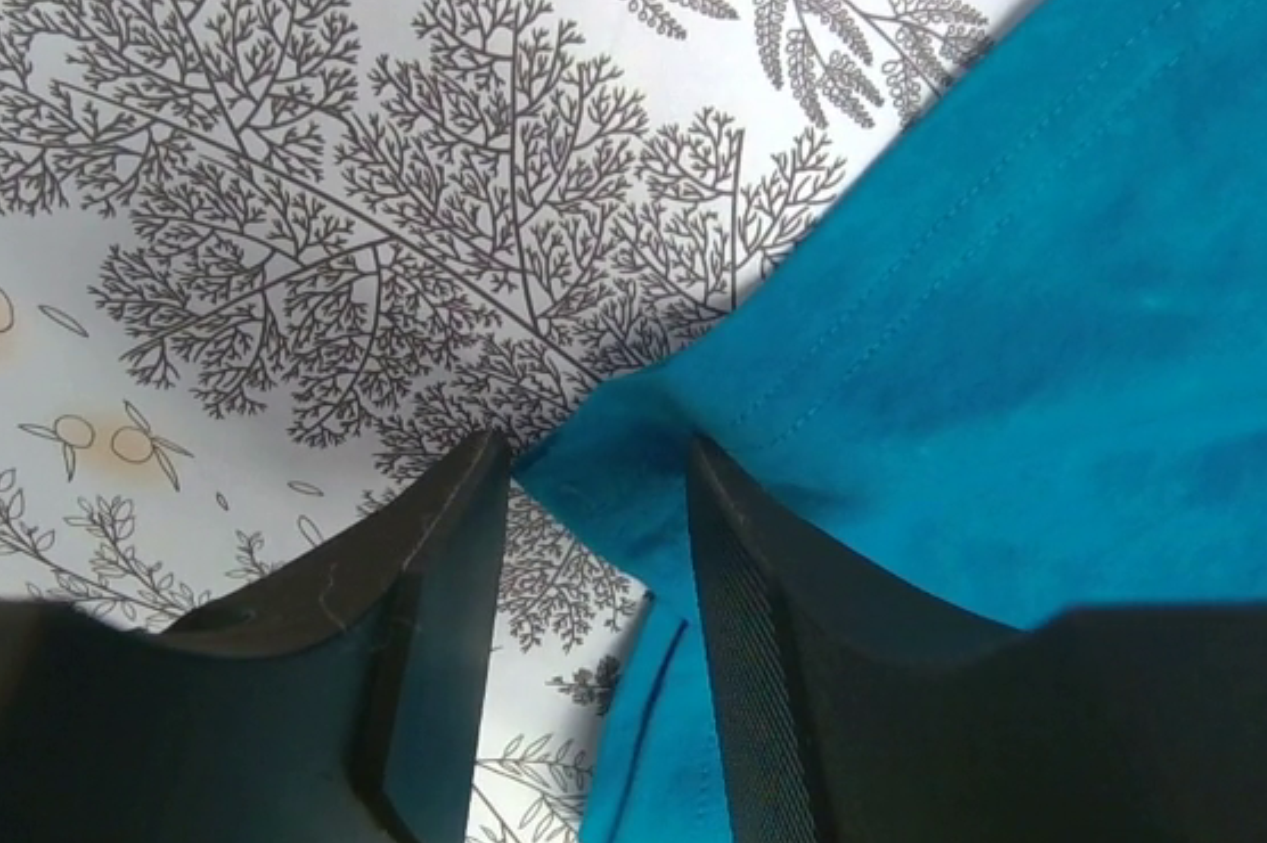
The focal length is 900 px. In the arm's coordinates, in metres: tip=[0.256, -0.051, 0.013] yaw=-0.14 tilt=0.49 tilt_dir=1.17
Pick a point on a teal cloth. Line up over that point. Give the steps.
Teal cloth: pixel (1042, 370)
Spot straight below the gripper: (587, 447)
Offset right in the picture ≈ 0.071 m
Offset up in the picture ≈ 0.017 m
Picture right, in the arm's axes = (cos(yaw), sin(yaw)) = (cos(-0.14), sin(-0.14)) = (0.990, -0.140)
Picture up, in the arm's axes = (-sin(yaw), cos(yaw)) = (0.140, 0.990)
Move = offset right · picture right + offset up · picture up = 0.071 · (0.990, -0.140) + 0.017 · (0.140, 0.990) = (0.073, 0.007) m
Target = tip + move = (0.256, -0.051) + (0.073, 0.007) = (0.329, -0.044) m
Length of the move = √(0.073² + 0.007²) = 0.073 m
Lined up to begin with (within 0.02 m)? 0.073 ≥ 0.02, so no
